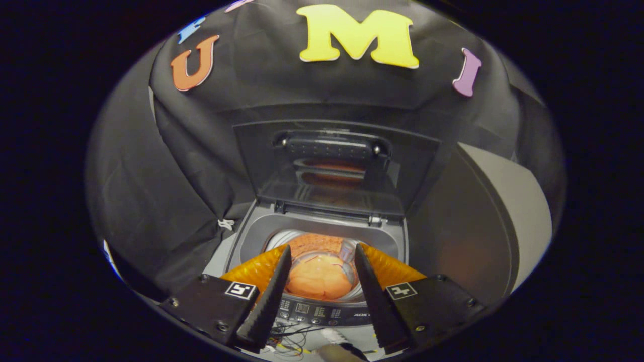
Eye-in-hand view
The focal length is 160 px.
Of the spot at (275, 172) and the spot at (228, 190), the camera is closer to the spot at (275, 172).
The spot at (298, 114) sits forty-eight centimetres from the camera.
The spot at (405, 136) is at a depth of twenty centimetres.
